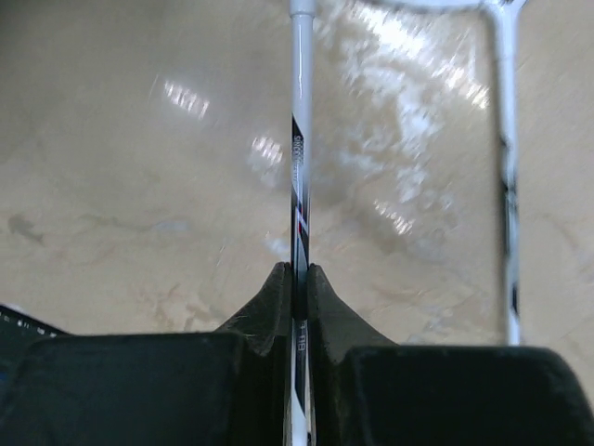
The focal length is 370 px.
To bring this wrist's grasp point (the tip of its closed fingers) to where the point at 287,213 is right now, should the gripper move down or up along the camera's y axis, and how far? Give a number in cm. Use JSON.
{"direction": "up", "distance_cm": 2.7}

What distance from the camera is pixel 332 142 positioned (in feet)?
0.628

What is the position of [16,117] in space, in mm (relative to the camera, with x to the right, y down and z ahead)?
(-154, -59, 193)

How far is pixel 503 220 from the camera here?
0.676ft

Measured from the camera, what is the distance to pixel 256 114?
0.187 m

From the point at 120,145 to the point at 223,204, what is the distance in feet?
0.208

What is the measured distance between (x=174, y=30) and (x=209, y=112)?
0.040m

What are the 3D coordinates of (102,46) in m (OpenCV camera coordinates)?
(-0.098, -0.089, 0.176)

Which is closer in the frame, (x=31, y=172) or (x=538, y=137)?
(x=538, y=137)

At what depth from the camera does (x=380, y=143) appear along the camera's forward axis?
0.191 m

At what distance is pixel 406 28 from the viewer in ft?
0.547

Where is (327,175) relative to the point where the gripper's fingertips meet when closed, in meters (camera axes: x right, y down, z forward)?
(0.014, -0.047, 0.050)

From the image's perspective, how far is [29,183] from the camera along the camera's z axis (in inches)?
8.25

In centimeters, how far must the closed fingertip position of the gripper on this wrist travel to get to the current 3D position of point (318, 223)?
6.7

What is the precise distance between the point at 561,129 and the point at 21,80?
10.88 inches

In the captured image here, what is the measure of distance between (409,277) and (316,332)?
0.519ft

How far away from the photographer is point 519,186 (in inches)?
7.76

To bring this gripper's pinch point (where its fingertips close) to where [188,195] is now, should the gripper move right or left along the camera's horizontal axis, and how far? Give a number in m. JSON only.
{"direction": "left", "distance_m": 0.065}

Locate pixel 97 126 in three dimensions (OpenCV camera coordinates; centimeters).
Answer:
(-11.0, -5.4, 19.3)

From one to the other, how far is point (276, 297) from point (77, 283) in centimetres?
19.7

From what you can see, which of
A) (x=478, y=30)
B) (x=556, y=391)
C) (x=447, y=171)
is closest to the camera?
(x=556, y=391)

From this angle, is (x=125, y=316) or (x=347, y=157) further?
(x=125, y=316)

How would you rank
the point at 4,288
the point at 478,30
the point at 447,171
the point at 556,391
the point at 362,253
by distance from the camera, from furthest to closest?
1. the point at 4,288
2. the point at 362,253
3. the point at 447,171
4. the point at 478,30
5. the point at 556,391

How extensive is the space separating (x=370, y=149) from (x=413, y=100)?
31mm

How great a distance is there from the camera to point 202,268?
0.230 meters

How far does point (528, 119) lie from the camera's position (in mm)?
182

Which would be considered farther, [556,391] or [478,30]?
[478,30]
